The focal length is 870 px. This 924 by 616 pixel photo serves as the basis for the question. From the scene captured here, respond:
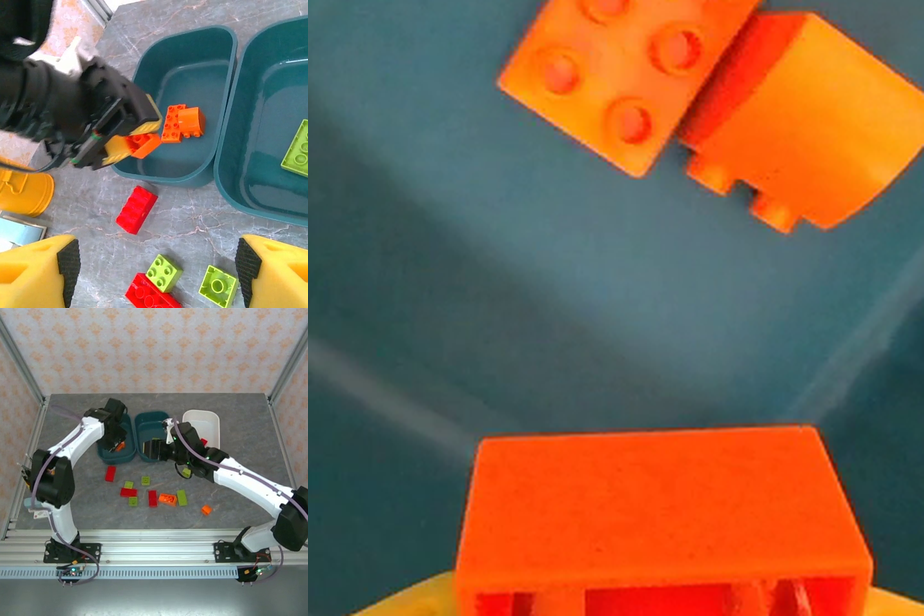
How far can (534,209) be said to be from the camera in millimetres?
173

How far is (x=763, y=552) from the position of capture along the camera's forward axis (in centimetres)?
6.6

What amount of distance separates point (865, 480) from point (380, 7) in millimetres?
132

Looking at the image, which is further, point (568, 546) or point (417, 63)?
point (417, 63)

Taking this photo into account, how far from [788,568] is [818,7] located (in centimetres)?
13.6

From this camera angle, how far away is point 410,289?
0.173m

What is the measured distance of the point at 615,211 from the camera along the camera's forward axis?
6.93 inches

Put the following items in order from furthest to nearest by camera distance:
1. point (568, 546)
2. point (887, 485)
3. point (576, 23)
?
point (887, 485) → point (576, 23) → point (568, 546)

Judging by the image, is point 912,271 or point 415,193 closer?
point 415,193

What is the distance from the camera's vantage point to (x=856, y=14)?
6.84 inches

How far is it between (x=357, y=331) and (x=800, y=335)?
93 mm

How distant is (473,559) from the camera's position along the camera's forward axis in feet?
0.219

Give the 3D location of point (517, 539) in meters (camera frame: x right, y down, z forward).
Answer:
(-0.008, 0.018, 0.069)

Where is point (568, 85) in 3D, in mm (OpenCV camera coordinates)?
(-8, -40, 158)

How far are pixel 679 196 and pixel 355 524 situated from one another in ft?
0.291

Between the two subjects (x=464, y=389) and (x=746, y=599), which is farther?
(x=464, y=389)

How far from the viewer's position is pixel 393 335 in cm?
17.5

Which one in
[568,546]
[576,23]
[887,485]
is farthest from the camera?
[887,485]

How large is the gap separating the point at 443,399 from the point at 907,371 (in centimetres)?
9.9

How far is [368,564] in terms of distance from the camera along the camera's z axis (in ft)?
0.509

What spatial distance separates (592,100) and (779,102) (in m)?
0.034

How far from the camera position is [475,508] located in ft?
0.237

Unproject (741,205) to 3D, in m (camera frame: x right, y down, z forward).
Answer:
(0.026, -0.021, 0.181)
